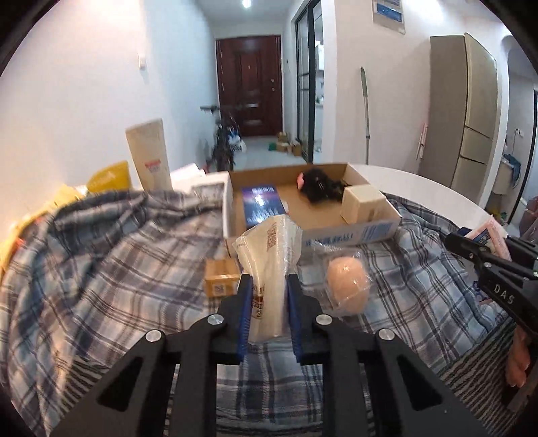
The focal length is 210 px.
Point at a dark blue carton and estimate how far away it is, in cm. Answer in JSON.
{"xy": [262, 205], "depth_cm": 26.4}
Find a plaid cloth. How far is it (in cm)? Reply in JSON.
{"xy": [101, 269], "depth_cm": 20.9}
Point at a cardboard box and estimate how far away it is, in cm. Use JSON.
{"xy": [350, 235], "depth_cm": 24.8}
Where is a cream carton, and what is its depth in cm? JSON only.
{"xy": [363, 205], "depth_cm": 26.1}
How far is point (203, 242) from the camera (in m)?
0.280
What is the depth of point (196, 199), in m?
0.350
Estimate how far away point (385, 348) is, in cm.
5.3
